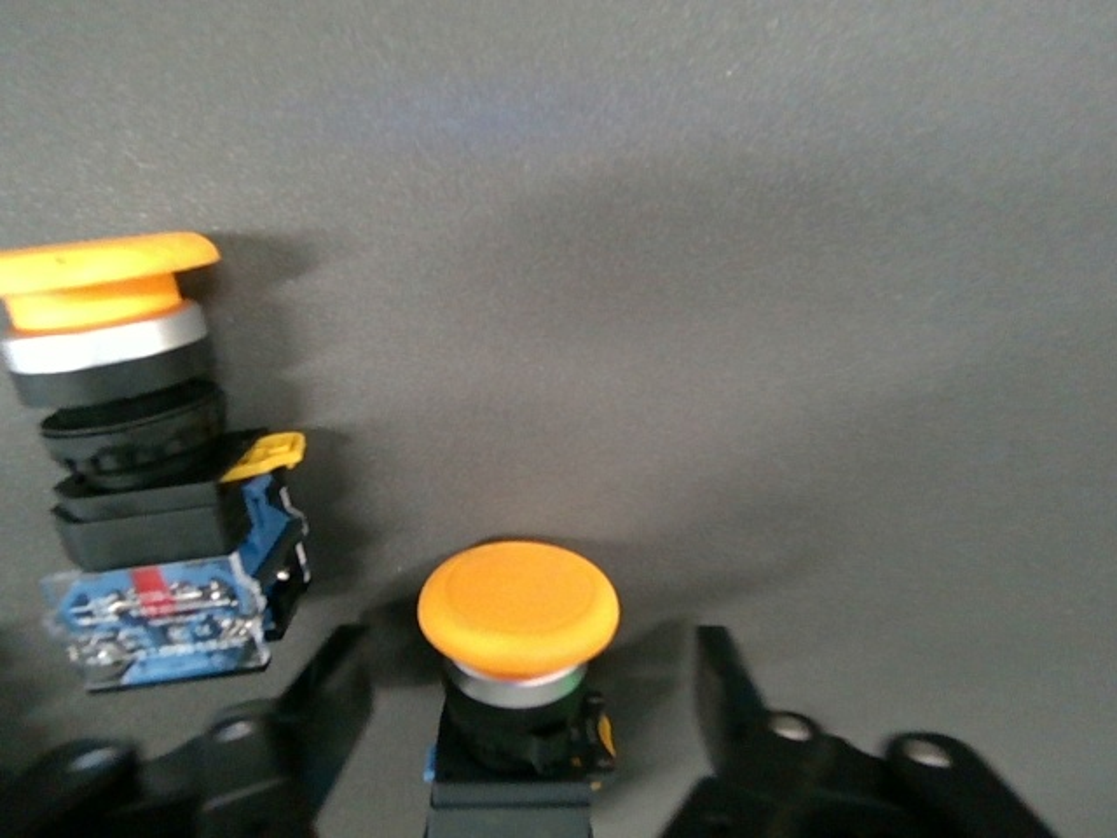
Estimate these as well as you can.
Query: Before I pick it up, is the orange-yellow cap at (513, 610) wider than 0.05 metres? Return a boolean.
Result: false
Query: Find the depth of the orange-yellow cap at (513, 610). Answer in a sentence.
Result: From the viewpoint of this photo, the orange-yellow cap at (513, 610) is 126 millimetres away.
